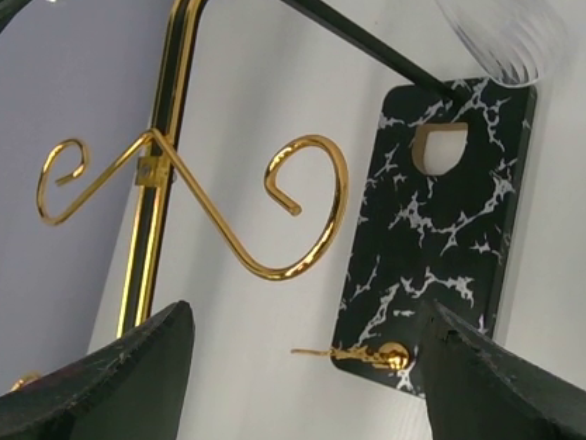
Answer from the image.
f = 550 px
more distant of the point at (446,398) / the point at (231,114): The point at (231,114)
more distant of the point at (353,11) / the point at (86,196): The point at (353,11)
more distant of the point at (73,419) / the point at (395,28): The point at (395,28)
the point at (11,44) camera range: 31 inches
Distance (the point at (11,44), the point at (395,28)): 21 inches
